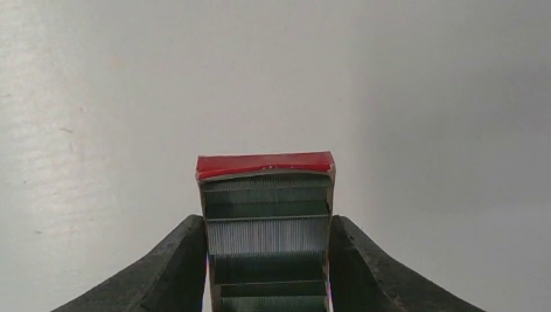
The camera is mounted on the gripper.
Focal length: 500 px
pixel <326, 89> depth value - 24.0 cm
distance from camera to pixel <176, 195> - 25.3 cm
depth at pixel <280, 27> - 23.3 cm
